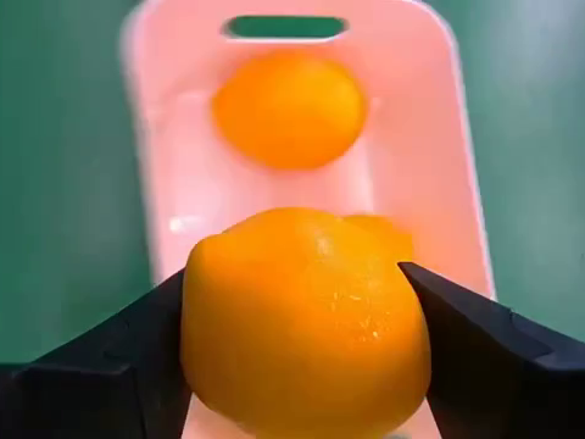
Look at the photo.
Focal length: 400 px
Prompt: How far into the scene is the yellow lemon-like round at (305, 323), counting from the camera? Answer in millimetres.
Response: Somewhere near 73 millimetres.

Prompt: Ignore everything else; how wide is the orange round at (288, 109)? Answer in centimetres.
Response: Looks like 7 centimetres.

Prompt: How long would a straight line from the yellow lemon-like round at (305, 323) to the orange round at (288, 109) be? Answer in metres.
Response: Looks like 0.14 metres.

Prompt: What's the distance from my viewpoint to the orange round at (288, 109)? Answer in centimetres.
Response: Close to 19 centimetres.

